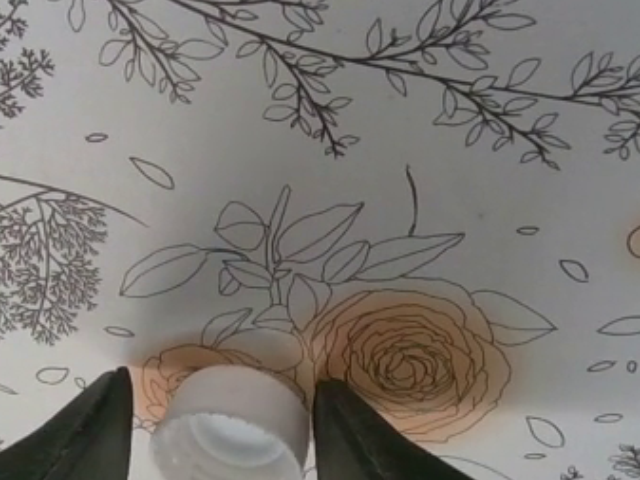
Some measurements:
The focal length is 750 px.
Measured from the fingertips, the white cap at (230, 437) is 0.9 centimetres away.
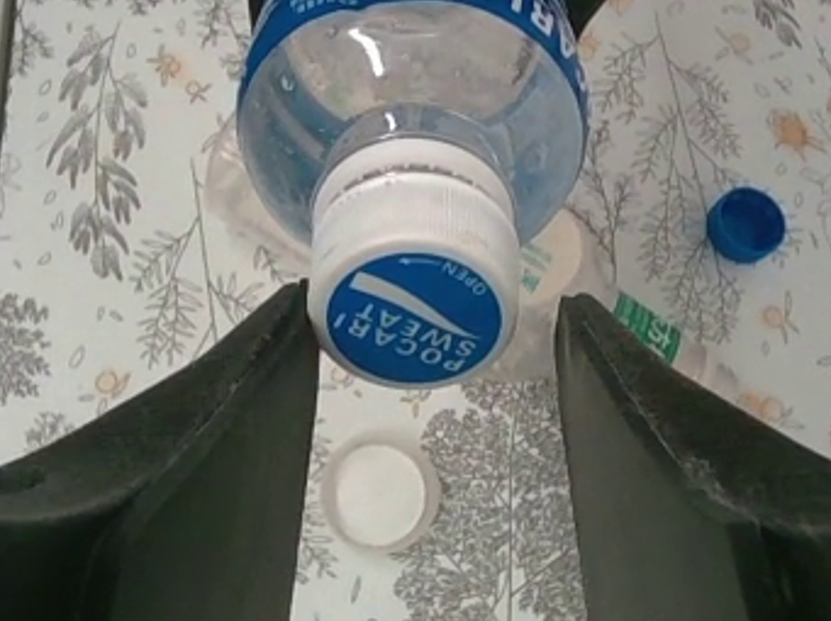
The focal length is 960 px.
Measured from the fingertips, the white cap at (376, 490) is 21.5 centimetres away.
